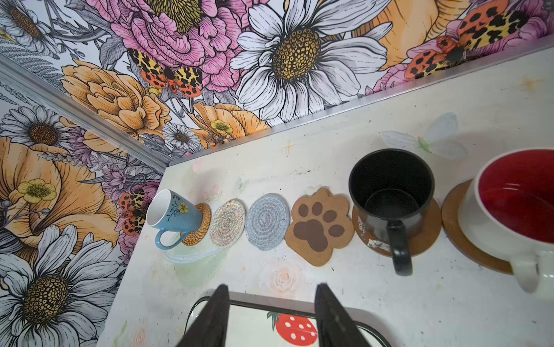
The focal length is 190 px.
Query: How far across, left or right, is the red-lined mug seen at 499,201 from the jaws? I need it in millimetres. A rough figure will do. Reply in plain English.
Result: The left/right gap between the gripper fingers and the red-lined mug seen at 499,201 measures 265 mm to the right.
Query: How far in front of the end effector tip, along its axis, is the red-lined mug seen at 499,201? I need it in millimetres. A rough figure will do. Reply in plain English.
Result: The approach depth from the fingertips to the red-lined mug seen at 499,201 is about 127 mm.
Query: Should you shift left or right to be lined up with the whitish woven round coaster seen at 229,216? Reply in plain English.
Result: To center on the whitish woven round coaster seen at 229,216, the arm must translate left.
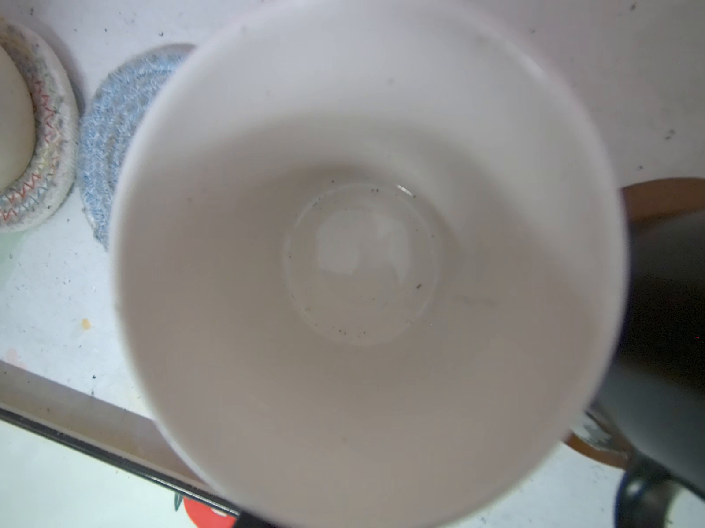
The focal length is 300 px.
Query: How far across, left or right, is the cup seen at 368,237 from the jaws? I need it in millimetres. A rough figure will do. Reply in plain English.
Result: The left/right gap between the gripper fingers and the cup seen at 368,237 measures 20 mm to the right.
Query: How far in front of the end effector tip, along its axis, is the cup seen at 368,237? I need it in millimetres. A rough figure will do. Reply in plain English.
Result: The approach depth from the fingertips to the cup seen at 368,237 is about 59 mm.
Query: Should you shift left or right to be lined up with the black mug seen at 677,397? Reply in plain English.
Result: To center on the black mug seen at 677,397, the arm must translate right.
